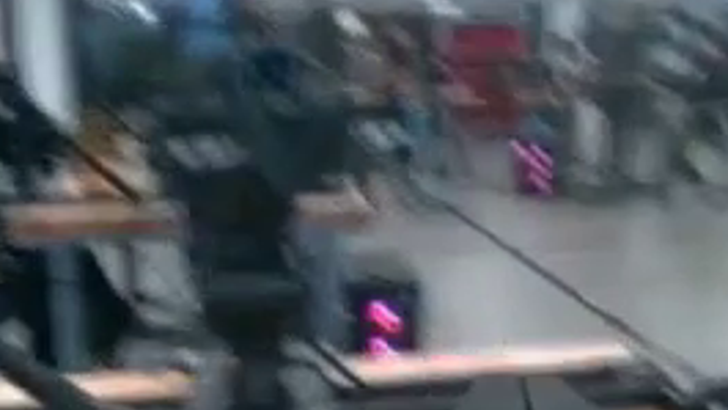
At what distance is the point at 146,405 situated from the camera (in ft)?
2.689

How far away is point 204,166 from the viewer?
57.0 cm

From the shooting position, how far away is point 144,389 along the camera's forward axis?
2.819ft

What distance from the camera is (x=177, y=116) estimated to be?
569 mm

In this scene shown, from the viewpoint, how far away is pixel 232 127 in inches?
22.48

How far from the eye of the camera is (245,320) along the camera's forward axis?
2.441 ft

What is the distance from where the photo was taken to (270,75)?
592 mm

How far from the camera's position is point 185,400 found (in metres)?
0.826
